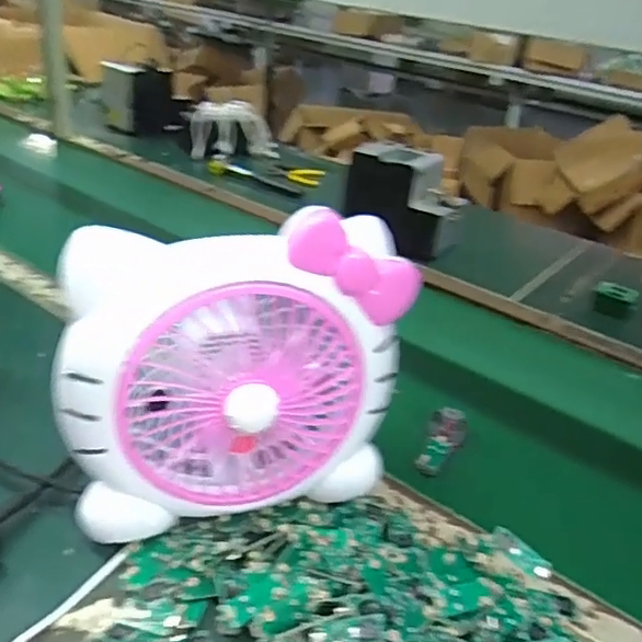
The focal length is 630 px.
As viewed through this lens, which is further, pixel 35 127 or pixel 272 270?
pixel 35 127

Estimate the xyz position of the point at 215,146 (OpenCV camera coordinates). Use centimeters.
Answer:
(-23.6, -39.0, 140.9)

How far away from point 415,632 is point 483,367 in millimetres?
626

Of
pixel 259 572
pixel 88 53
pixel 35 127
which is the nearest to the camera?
pixel 259 572

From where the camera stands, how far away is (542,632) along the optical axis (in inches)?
18.50

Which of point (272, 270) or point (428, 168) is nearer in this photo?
point (272, 270)

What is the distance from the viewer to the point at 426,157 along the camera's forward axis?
1.066 m

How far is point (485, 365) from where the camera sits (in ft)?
3.335

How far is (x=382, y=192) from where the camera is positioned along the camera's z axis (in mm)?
1057

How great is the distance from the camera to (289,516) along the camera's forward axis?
536mm

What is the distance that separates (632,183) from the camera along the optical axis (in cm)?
263.6

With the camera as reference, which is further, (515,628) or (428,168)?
(428,168)

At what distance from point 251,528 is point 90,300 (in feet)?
0.766

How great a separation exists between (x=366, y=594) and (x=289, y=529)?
89 millimetres

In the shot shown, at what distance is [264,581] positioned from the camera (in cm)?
47.2

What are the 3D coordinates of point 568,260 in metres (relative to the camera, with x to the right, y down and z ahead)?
(0.431, -0.106, 1.101)

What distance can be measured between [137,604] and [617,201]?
268.2 cm

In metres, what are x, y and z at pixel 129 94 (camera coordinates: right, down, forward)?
(-0.449, -0.531, 1.484)

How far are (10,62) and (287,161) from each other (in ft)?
2.677

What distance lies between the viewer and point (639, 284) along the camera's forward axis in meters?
1.105

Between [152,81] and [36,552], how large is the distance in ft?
4.075

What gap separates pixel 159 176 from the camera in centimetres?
127.2

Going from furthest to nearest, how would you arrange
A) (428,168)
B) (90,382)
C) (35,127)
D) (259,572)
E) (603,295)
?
(35,127)
(428,168)
(603,295)
(259,572)
(90,382)
